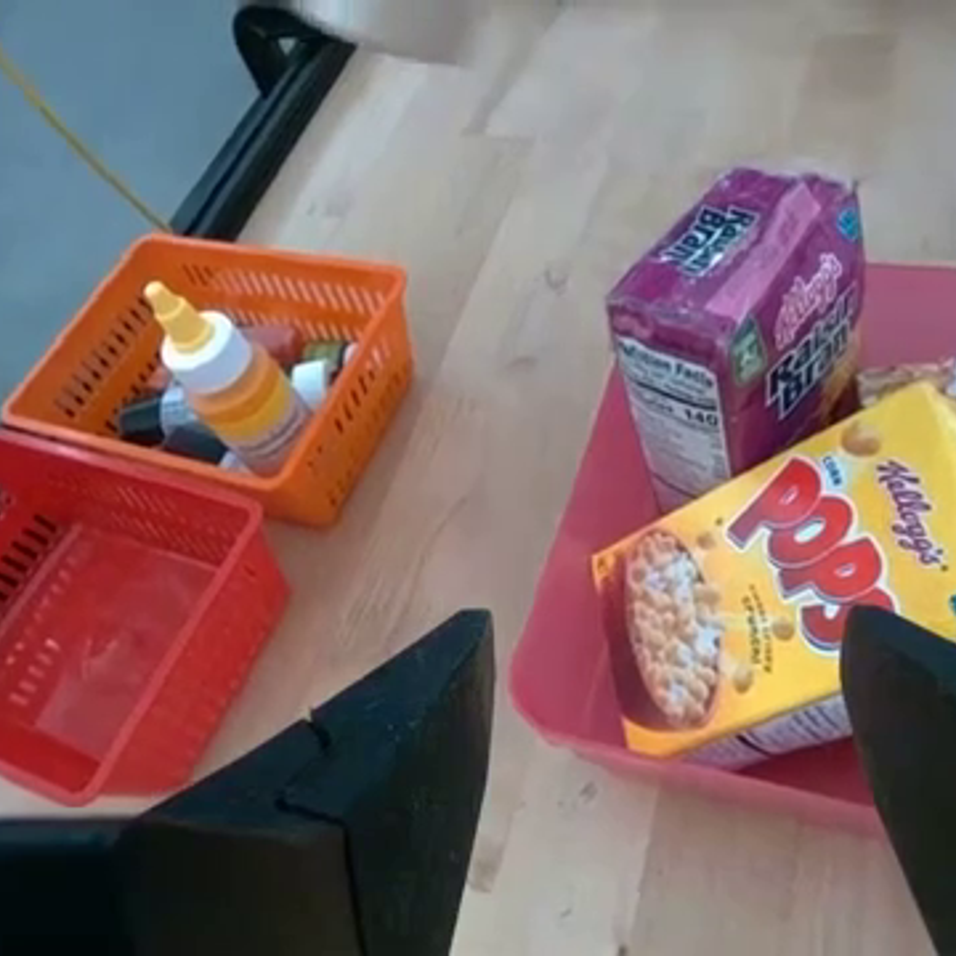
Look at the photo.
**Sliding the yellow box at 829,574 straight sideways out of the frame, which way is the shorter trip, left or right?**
right

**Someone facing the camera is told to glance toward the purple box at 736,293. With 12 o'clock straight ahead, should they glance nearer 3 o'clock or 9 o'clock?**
9 o'clock

